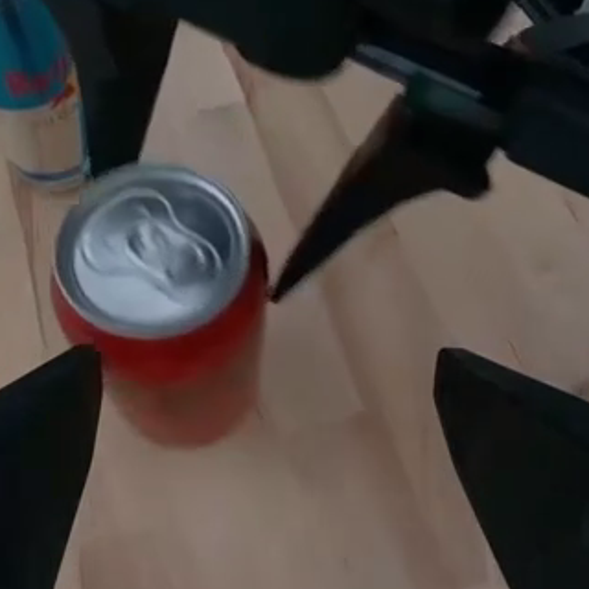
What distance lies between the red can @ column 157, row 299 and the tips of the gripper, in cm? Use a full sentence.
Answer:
The gap between the jaw tips and the red can @ column 157, row 299 is about 5.8 cm.
